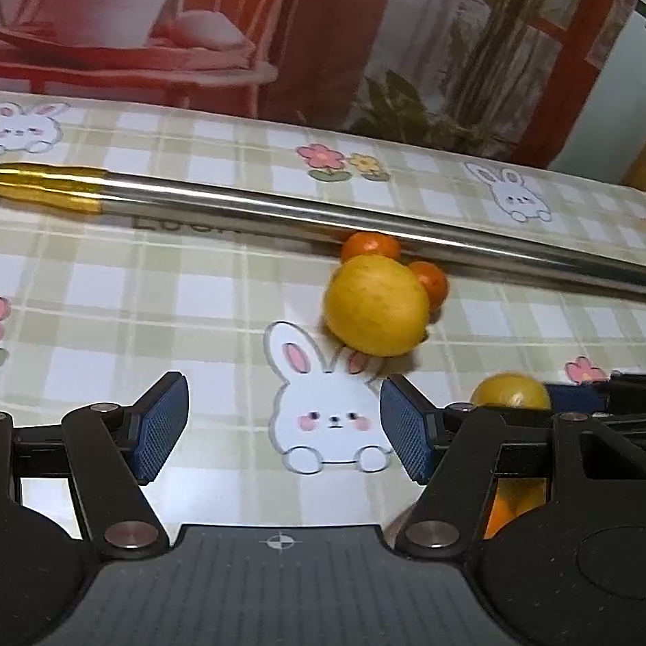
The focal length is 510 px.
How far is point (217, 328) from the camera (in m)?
0.293
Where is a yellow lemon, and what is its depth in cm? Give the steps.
Pixel: (377, 304)
Opposite edges: (328, 287), (426, 324)
Apparent span = √((426 − 328)² + (324 − 287)²) = 105 px
True span ≈ 6.0 cm
Depth = focal length × true span ÷ apparent span = 510 × 6.0 ÷ 105 = 29.1 cm
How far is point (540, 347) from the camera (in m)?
0.338
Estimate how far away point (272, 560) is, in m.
0.056
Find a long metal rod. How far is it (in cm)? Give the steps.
Pixel: (87, 190)
Opposite edges: (274, 237), (280, 195)
Apparent span = √((280 − 274)² + (237 − 195)²) = 42 px
True span ≈ 2.8 cm
Depth = focal length × true span ÷ apparent span = 510 × 2.8 ÷ 42 = 34.0 cm
